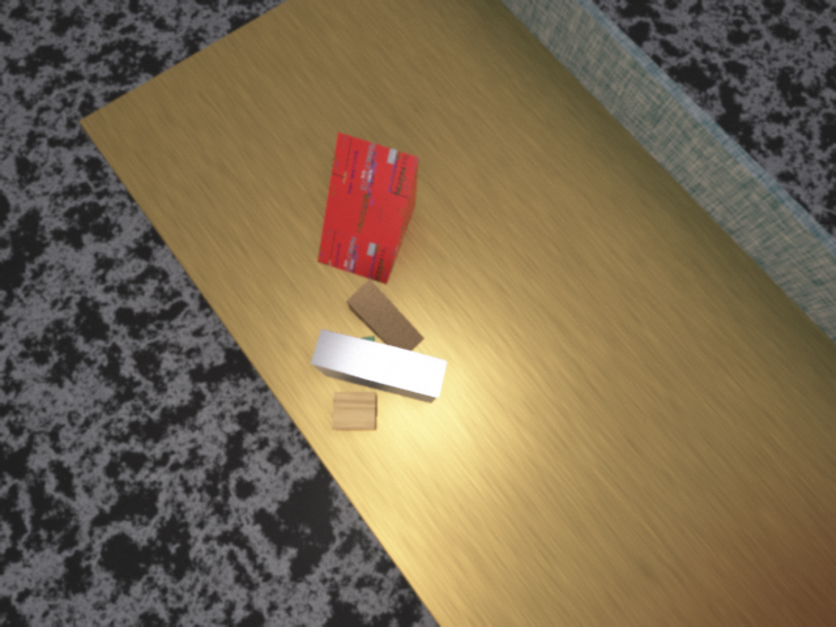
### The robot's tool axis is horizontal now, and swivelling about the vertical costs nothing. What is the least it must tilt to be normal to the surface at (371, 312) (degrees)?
About 65°.

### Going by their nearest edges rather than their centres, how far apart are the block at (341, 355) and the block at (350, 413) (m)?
About 0.008 m.

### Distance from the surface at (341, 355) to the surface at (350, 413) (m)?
About 0.091 m.

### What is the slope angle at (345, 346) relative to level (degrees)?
About 0°.

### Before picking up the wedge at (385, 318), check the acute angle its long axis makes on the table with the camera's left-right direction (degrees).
About 44°.

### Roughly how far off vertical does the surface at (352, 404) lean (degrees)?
About 90°.

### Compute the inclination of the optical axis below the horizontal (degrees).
About 76°.

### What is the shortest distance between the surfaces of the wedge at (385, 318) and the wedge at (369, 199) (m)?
About 0.013 m.

